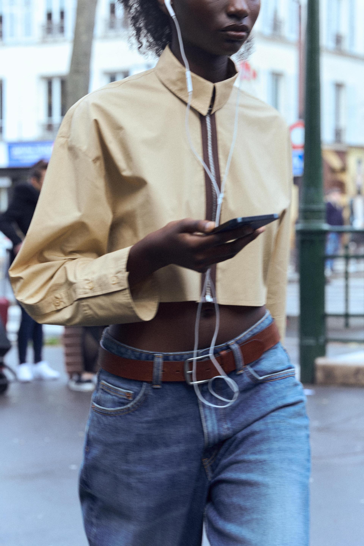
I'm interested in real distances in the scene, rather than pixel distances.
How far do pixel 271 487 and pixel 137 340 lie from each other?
417 mm

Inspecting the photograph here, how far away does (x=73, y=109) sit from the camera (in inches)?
70.4

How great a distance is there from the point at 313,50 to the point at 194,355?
18.6 ft

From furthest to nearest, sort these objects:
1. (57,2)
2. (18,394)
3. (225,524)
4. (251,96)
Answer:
(57,2), (18,394), (251,96), (225,524)

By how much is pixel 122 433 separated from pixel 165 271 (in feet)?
1.17

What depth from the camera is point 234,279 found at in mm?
1788

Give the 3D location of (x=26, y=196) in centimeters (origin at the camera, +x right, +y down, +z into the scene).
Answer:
(-134, -66, 695)

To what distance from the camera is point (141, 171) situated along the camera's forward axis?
5.59 feet

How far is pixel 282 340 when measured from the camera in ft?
7.07

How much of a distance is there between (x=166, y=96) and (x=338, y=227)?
5163mm

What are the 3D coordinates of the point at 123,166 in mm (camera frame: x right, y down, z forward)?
(-125, -228, 1717)

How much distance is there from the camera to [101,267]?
1.66 metres

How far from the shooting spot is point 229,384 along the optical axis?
1.73 m

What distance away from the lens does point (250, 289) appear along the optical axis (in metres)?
1.82

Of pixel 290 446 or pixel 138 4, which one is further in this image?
pixel 138 4

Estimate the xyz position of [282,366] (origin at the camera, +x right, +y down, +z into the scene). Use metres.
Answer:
(0.23, 0.21, 1.83)

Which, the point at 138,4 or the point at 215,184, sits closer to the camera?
the point at 215,184

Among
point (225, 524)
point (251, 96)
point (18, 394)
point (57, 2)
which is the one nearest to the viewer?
point (225, 524)

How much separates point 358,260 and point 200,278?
18.0 feet

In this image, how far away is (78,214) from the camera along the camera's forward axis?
171 centimetres

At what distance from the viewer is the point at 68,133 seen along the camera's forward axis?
1768 millimetres

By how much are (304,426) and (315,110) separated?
544 cm

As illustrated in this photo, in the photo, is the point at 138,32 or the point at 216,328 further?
the point at 138,32
